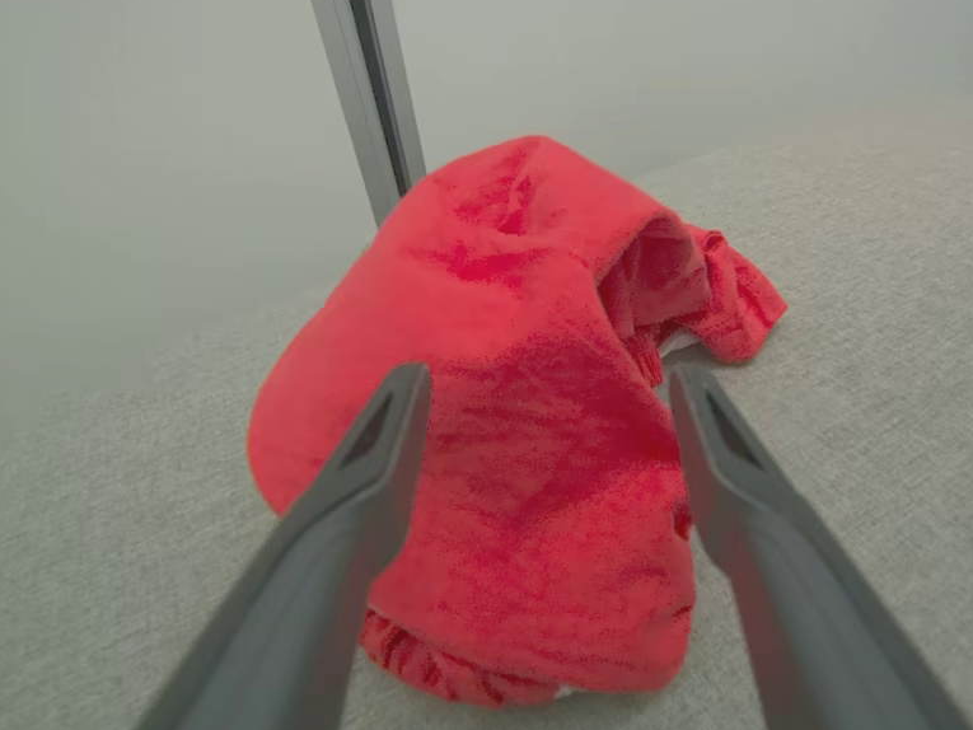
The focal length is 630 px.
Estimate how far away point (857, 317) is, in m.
0.25
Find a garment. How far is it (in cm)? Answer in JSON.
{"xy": [532, 274], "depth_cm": 12.9}
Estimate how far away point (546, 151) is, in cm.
16.1
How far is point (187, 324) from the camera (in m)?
0.57
